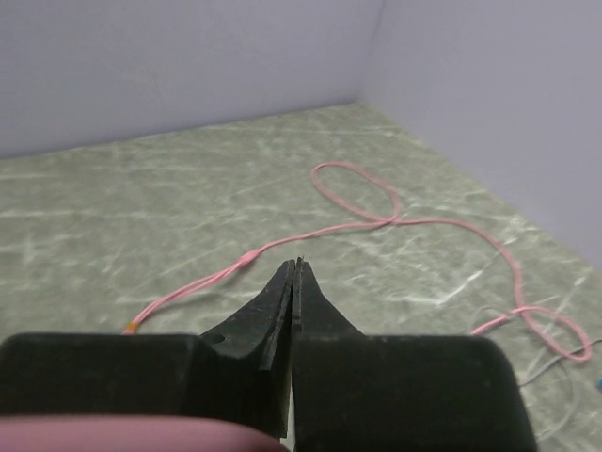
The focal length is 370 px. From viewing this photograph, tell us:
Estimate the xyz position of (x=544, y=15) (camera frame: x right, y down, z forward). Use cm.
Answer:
(32.0, -28.2, 49.5)

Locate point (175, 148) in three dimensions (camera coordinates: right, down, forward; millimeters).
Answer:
(-215, -122, 597)

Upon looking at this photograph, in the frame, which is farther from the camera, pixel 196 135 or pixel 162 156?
pixel 196 135

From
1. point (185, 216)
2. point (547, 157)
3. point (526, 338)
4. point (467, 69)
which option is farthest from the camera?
point (467, 69)

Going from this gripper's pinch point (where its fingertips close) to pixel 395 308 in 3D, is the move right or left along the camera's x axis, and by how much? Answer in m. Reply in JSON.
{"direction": "right", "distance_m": 0.106}

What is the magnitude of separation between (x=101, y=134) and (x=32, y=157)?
0.099m

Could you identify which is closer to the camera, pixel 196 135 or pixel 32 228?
pixel 32 228

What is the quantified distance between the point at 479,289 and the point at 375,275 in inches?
5.29

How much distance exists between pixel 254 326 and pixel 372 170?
0.570 m

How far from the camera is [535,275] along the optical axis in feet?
1.638

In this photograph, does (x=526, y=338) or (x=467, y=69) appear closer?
(x=526, y=338)

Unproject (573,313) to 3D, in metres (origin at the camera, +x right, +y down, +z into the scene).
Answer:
(0.333, 0.112, 0.460)

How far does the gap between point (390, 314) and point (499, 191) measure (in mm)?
343

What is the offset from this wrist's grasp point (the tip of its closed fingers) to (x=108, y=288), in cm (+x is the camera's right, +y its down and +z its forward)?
(-20.7, 5.0, 24.3)

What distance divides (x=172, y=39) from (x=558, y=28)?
1.773 feet

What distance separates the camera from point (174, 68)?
1.903ft

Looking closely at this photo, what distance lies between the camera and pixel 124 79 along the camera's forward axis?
1.804 feet

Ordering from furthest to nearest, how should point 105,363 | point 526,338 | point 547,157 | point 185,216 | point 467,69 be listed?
point 467,69
point 547,157
point 185,216
point 526,338
point 105,363

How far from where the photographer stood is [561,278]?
1.646 feet

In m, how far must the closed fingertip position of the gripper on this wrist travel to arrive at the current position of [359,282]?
0.310

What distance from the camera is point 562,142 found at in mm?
519

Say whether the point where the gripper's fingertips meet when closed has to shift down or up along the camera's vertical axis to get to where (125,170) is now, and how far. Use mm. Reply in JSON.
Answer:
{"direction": "up", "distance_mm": 96}

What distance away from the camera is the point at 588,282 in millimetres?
505

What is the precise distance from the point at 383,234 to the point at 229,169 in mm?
254

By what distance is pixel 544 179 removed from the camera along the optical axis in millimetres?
554

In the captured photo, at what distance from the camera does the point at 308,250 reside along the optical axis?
474 millimetres

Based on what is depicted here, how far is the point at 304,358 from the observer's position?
0.107 feet
